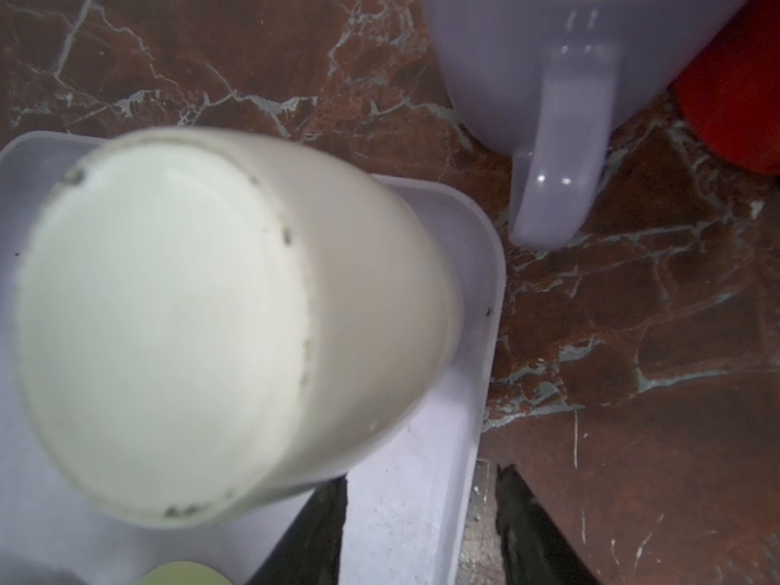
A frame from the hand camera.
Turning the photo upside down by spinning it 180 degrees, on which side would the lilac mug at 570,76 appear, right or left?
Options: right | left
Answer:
left
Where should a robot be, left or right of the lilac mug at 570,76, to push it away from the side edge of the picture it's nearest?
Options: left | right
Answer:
right
